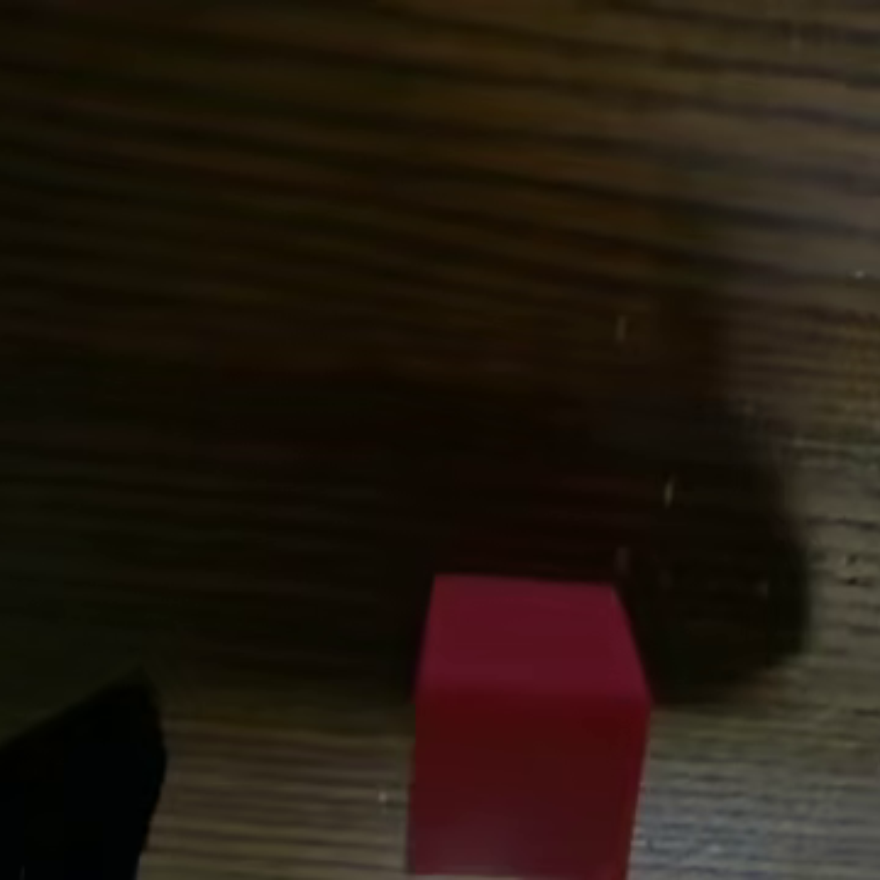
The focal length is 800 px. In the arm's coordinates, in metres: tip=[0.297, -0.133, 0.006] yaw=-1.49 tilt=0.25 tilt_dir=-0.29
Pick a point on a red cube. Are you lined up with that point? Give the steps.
Red cube: at (529, 724)
Going straight down, the gripper lands at: (517, 735)
Offset right in the picture: about 0.001 m
Offset up in the picture: about 0.008 m
Picture right, in the arm's axes = (cos(yaw), sin(yaw)) = (cos(-1.49), sin(-1.49)) = (0.081, -0.997)
Picture up, in the arm's axes = (-sin(yaw), cos(yaw)) = (0.997, 0.081)
Move = offset right * picture right + offset up * picture up = 0.001 * (0.081, -0.997) + 0.008 * (0.997, 0.081) = (0.008, 0.000) m
Goal = tip + move = (0.297, -0.133) + (0.008, 0.000) = (0.305, -0.133) m
Distance to move = sqrt(0.008^2 + 0.000^2) = 0.008 m
Lined up (within 0.02 m)? 0.008 < 0.02, so yes
